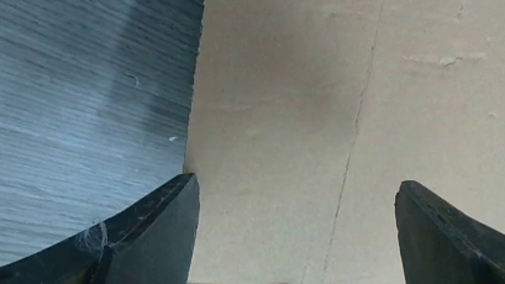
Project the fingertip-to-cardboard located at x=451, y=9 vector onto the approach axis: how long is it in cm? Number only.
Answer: 6.9
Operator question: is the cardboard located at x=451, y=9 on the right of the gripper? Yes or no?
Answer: Yes.
